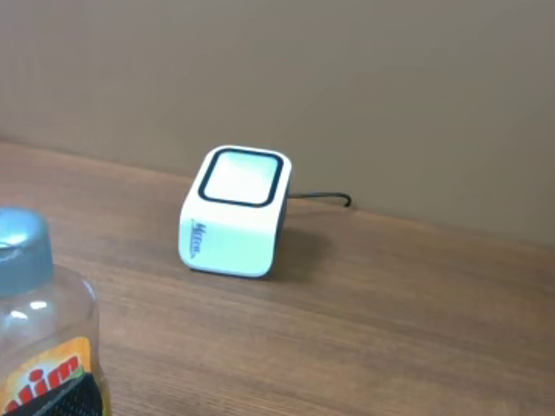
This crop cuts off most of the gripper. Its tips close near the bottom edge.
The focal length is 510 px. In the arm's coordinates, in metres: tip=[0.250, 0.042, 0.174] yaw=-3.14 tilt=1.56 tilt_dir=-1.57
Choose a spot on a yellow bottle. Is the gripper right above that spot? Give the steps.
Yellow bottle: at (19, 326)
Going straight down, the gripper lands: below the picture
Error right in the picture ≈ -0.122 m
Error up in the picture ≈ 0.087 m
Picture right, in the arm's axes = (cos(yaw), sin(yaw)) = (cos(-3.14), sin(-3.14)) = (-1.000, -0.002)
Picture up, in the arm's axes = (-sin(yaw), cos(yaw)) = (0.002, -1.000)
Move = error right × picture right + error up × picture up = -0.122 × (-1.000, -0.002) + 0.087 × (0.002, -1.000) = (0.122, -0.087) m
Goal = tip + move = (0.250, 0.042) + (0.122, -0.087) = (0.372, -0.045) m
Length of the move = √(0.122² + (-0.087)²) = 0.150 m
Lined up (within 0.02 m)? 0.150 ≥ 0.02, so no
